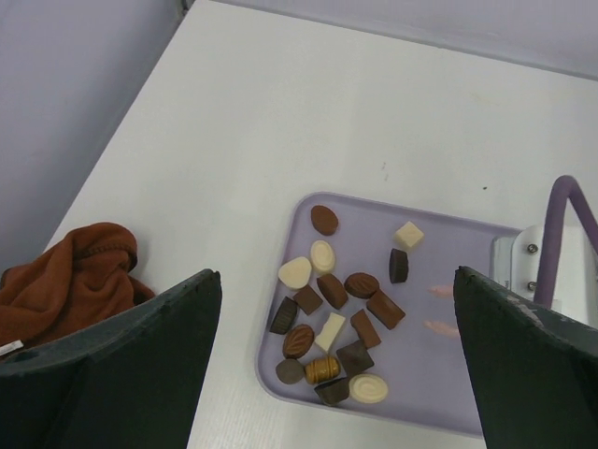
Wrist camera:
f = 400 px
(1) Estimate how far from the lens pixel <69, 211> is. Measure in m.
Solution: The camera is 0.460 m from pixel <69, 211>.
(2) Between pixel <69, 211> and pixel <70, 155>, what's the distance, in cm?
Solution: It's about 7.5 cm.
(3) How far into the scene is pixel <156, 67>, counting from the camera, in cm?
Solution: Looks like 56.5 cm.
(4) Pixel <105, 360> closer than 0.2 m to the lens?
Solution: yes
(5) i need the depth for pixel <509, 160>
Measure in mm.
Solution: About 489 mm from the camera.
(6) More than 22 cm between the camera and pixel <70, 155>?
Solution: yes
